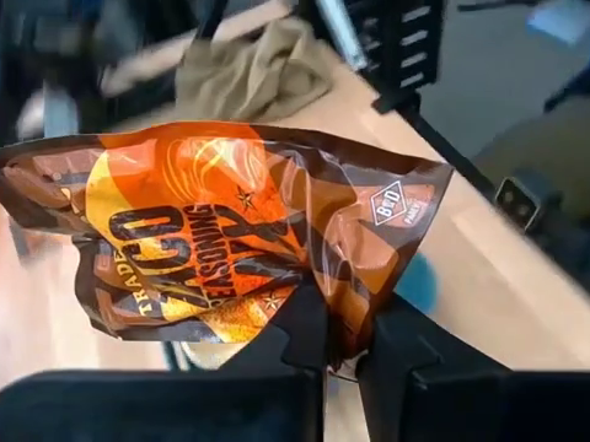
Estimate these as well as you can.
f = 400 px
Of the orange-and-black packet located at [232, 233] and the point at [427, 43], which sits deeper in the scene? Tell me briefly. The point at [427, 43], it's more distant.
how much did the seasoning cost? Can't tell the price from this photo.
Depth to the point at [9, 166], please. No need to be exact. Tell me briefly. About 4 in from the camera.
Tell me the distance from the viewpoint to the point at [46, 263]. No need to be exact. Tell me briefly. Roughly 19 in from the viewpoint.
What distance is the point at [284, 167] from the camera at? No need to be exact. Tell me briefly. I'd say 4 in.
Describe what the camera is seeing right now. A shiny, crumpled orange, yellow and dark brown taco seasoning packet is held up close to the camera by the dark gripper. Behind it is a blurry, tilted view of a light tabletop with a bunched-up tan cloth and some dark equipment. A blue item is partly hidden behind the packet.
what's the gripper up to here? It looks to be picking up or moving a seasoning packet.
